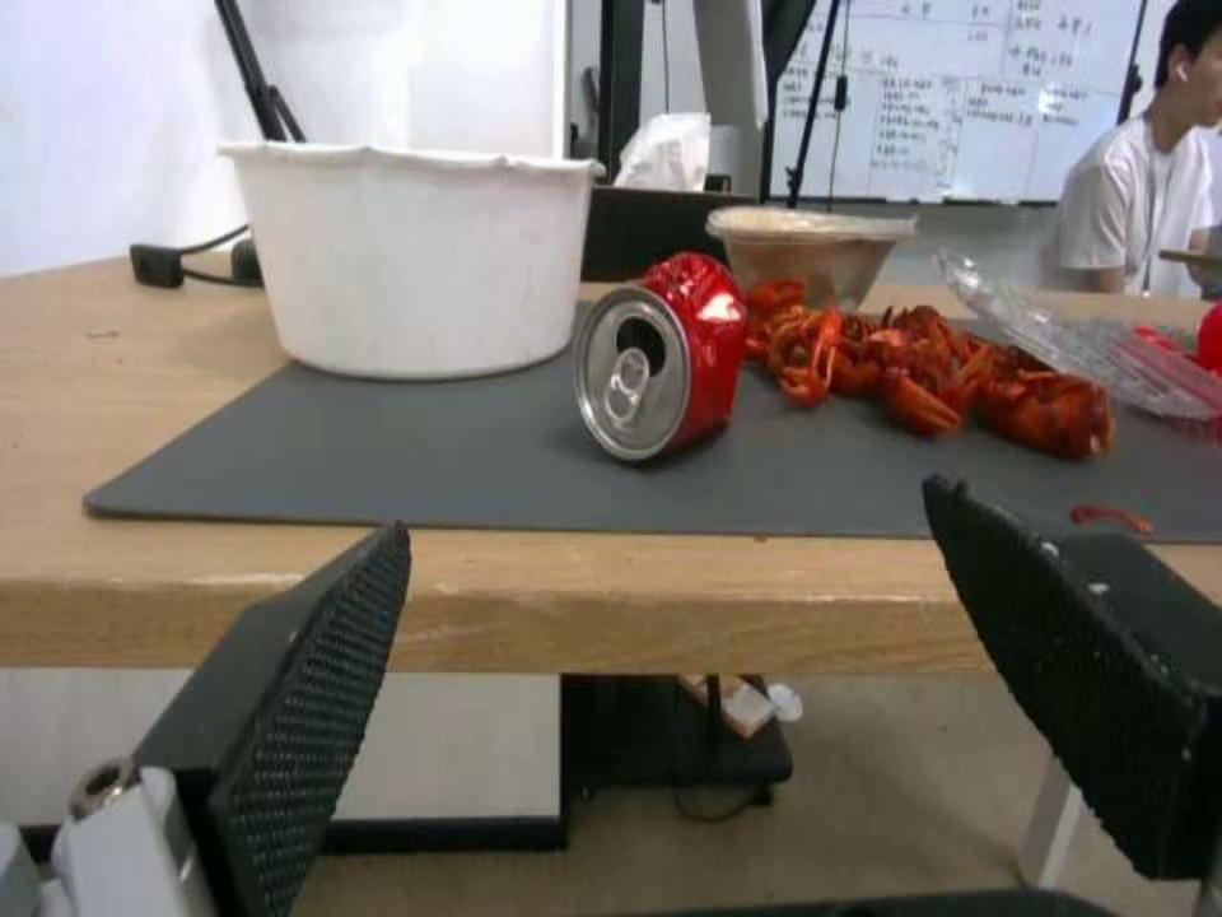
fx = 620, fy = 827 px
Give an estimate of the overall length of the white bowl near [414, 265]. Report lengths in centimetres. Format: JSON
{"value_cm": 18.3}

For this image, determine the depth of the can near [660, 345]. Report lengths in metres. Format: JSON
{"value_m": 0.249}

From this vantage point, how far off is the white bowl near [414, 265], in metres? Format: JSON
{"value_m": 0.316}

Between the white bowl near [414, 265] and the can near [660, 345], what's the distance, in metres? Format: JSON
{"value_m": 0.143}

